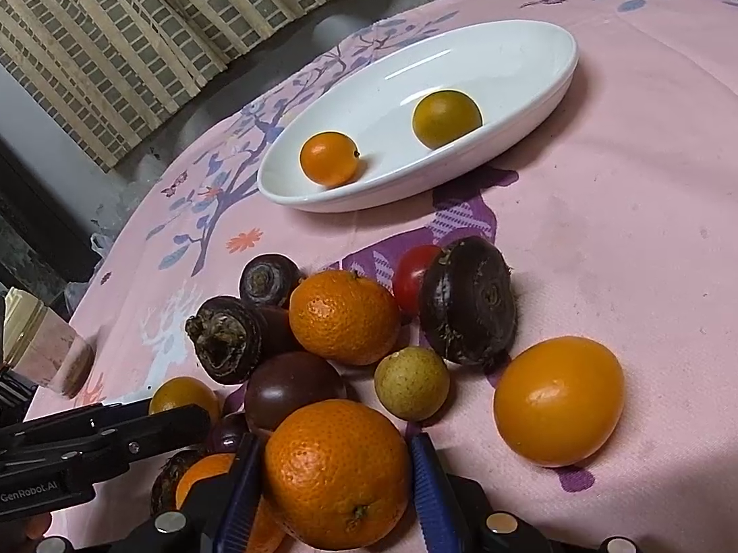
- If I push the white plate @ <517, 67> from its left side, will it move toward the centre or away from the centre of the photo?
(A) toward the centre
(B) away from the centre
- B
- To keep a napkin apart from the white plate @ <517, 67>, which side of the photo, left or right, should it be placed on?
(A) left
(B) right
- A
